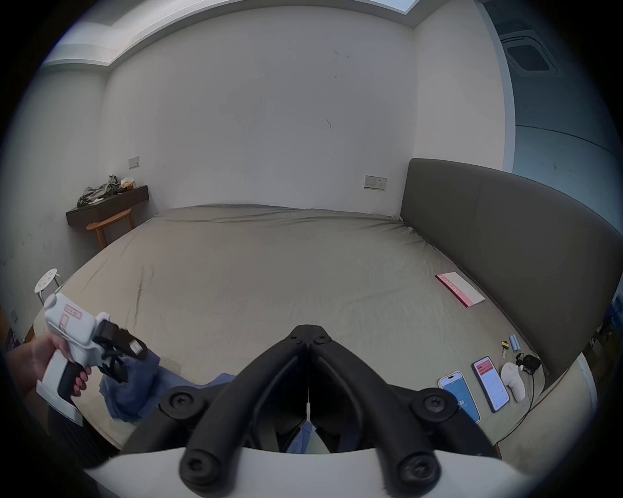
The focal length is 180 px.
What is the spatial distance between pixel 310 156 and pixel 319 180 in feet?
0.636

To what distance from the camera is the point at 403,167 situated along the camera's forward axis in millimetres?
1241

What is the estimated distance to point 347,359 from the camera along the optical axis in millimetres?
72

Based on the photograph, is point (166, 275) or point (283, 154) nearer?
point (166, 275)

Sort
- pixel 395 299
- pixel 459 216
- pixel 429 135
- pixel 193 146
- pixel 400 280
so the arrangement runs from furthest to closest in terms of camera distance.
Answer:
pixel 193 146, pixel 429 135, pixel 459 216, pixel 400 280, pixel 395 299

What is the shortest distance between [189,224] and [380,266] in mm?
1105

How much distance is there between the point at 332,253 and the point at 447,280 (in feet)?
1.688

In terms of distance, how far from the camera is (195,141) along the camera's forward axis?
3.555ft

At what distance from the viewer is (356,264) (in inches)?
28.27

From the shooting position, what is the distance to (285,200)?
135.1 centimetres

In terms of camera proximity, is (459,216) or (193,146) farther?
(193,146)

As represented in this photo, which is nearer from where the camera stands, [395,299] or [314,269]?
[395,299]

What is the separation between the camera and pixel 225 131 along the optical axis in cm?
108.0

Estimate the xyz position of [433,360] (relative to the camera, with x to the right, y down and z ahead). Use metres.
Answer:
(0.299, 0.273, 0.333)

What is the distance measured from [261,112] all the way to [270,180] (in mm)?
527

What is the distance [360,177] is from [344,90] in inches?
26.71

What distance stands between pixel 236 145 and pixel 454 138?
57.02 inches

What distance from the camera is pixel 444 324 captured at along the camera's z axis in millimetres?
431

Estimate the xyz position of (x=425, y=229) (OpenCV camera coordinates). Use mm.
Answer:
(726, -125, 1026)

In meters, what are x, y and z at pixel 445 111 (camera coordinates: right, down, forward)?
(0.847, -0.870, 0.733)

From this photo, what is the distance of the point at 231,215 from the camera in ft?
3.732

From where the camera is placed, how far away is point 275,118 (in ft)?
3.505

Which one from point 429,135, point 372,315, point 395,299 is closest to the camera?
point 372,315
